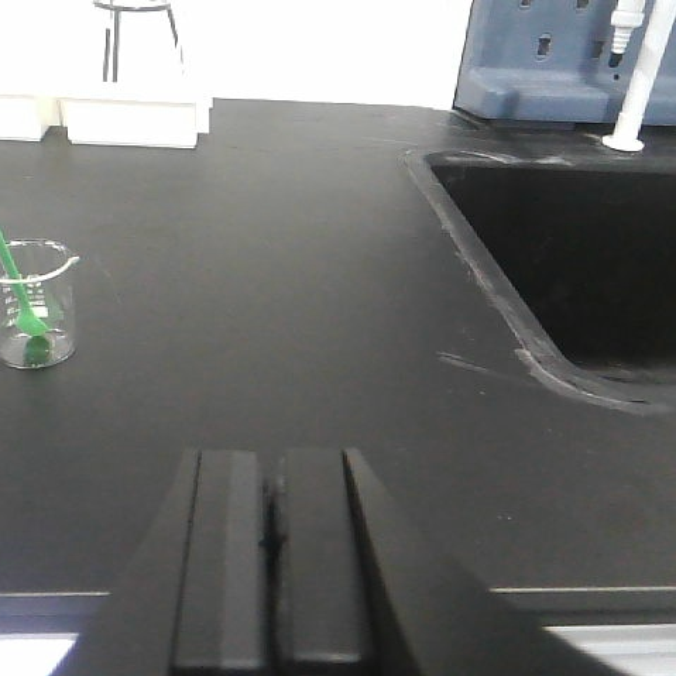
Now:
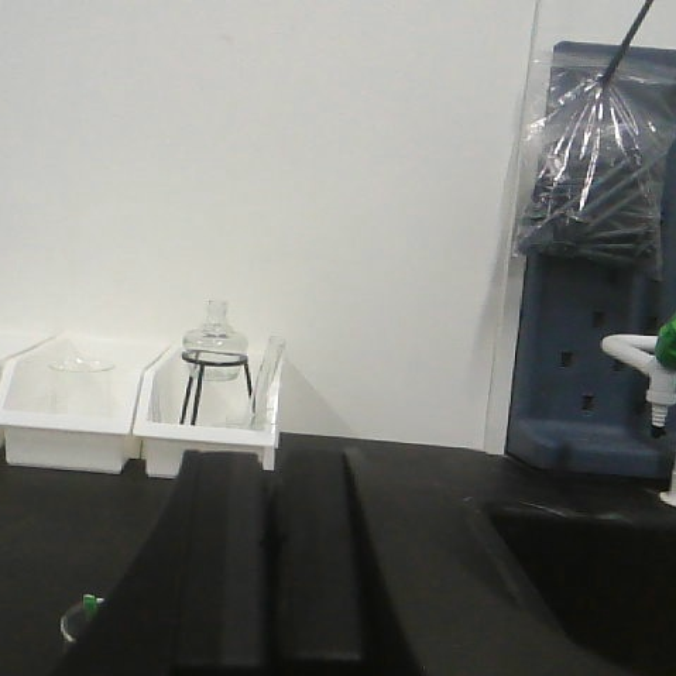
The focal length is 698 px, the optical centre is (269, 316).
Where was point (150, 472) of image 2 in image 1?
[73, 139]
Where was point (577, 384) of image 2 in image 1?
[536, 25]
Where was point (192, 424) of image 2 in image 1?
[114, 80]
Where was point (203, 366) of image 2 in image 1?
[119, 12]
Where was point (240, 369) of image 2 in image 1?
[163, 14]
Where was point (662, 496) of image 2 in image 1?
[605, 139]
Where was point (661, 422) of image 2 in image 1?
[621, 48]
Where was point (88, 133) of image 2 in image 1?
out of view
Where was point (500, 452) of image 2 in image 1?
[447, 107]
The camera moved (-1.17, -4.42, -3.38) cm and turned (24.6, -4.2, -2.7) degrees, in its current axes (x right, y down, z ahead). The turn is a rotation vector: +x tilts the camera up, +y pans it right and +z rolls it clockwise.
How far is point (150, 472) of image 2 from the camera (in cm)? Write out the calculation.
Match in image 1: (73, 139)
Lens distortion: small
Without the rotation = (73, 139) rotated by (-24.6, 4.2, 2.7) degrees = (132, 437)
Disparity in y = 437 − 472 = -35 px
Pixels from centre = 437 − 316 = 121 px
Depth = (focal length × move down − pixels from centre × move ahead) ÷ disparity = (698 × (-4.42) − 121 × (-3.38)) ÷ (-35) = (-3085.16 − (-408.98)) ÷ (-35) = -2676.18 ÷ (-35) = 76.5 cm
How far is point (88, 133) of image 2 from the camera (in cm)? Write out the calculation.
Match in image 1: out of view, so can't triangulate
Depth by eye ≈ 93.4 cm
